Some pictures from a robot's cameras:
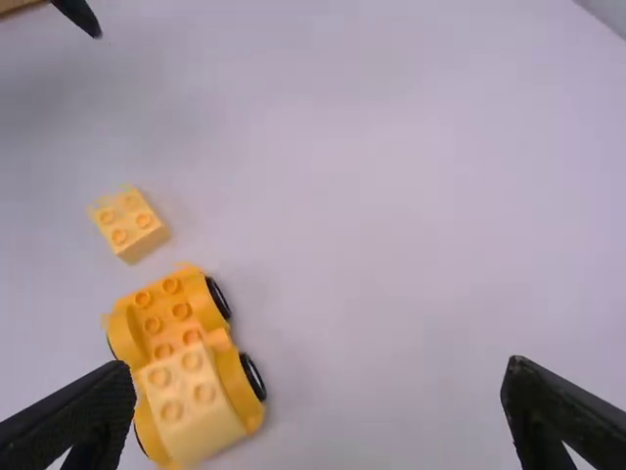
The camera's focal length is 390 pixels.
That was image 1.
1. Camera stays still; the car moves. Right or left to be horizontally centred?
right
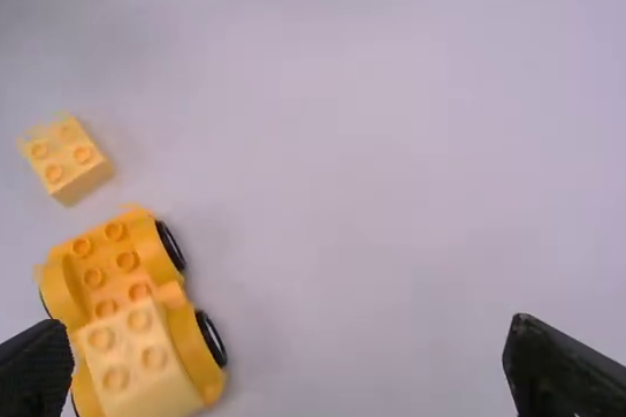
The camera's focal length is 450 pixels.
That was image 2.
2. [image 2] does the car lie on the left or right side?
left
